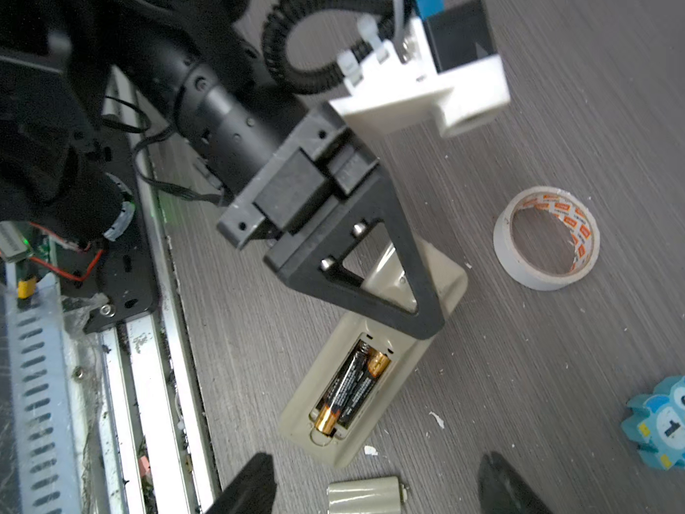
Prompt: Is the remote seen at (400, 378) within a 20 cm straight-line reach from the fingertips of the gripper? Reply YES or NO.
Response: YES

Prompt: After the gripper moves 5 cm in its pointing direction, are the fingertips short of the point level with the cover seen at (364, 496)? Reply YES or NO.
Response: YES

Prompt: Down or up: in the picture, where is the cover seen at (364, 496) compared with the remote seen at (400, 378)?
Response: down

